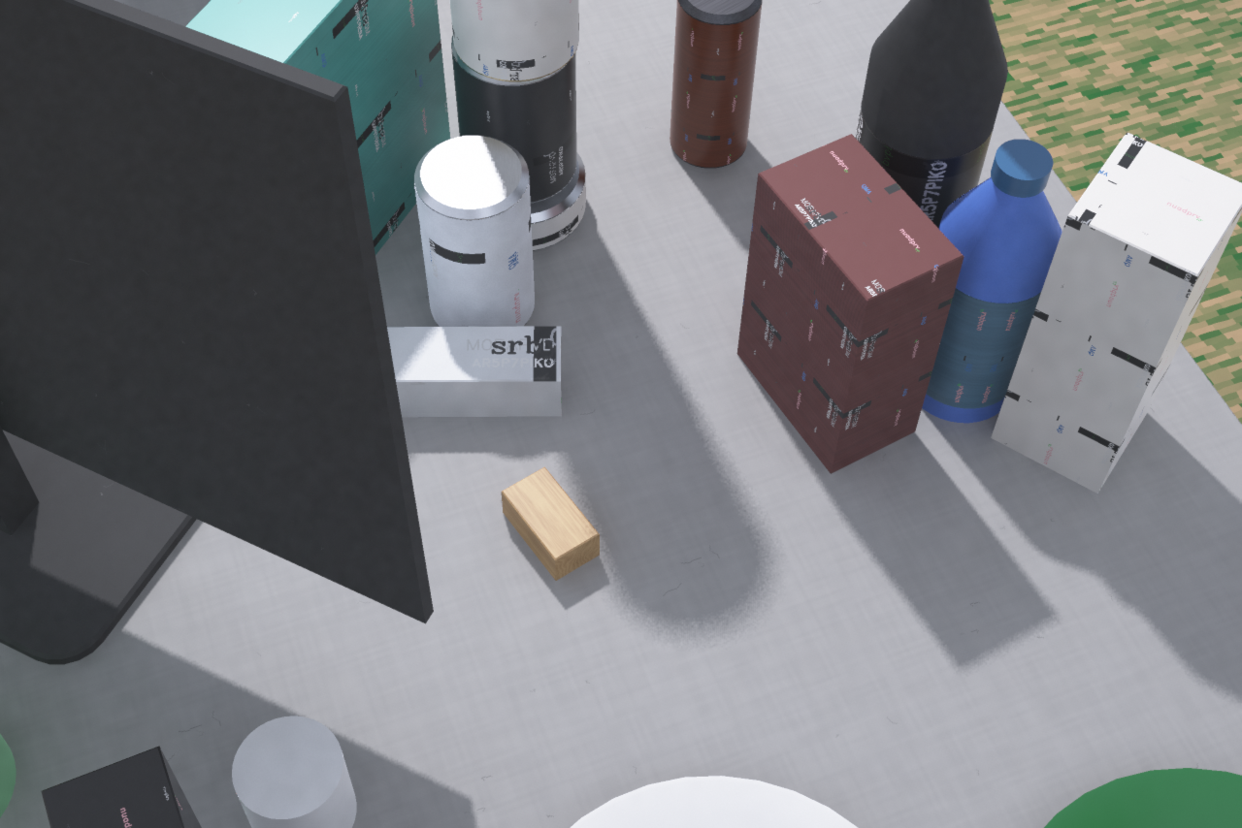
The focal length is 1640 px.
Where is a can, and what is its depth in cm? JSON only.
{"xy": [476, 233], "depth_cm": 93.8}
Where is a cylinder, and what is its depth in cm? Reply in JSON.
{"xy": [293, 777], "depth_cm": 79.8}
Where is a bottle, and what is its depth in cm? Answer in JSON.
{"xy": [994, 282], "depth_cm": 89.0}
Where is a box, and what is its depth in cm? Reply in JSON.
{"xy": [844, 301], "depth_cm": 86.4}
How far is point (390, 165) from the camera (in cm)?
103.5
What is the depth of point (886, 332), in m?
0.877
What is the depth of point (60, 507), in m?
0.940
